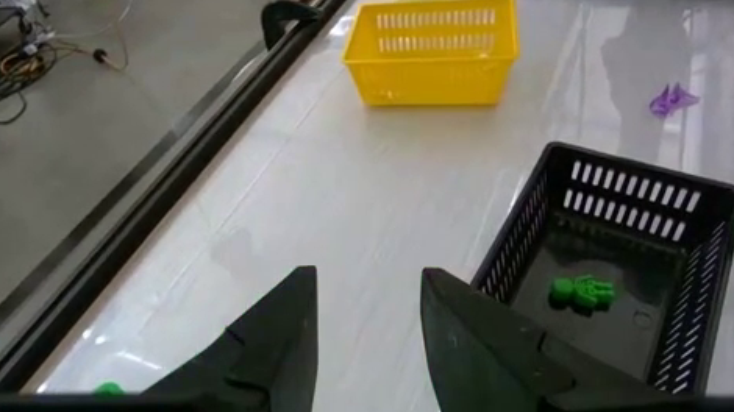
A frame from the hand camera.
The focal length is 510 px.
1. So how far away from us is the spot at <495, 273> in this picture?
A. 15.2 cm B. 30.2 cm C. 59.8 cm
B
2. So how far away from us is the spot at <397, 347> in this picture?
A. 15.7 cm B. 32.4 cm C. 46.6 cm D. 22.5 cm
B
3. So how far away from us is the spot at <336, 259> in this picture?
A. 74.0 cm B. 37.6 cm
B
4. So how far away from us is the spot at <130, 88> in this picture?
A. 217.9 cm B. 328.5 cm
A
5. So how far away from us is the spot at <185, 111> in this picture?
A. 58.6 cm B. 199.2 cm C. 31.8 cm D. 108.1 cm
B
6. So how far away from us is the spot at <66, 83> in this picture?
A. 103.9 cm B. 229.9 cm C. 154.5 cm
B
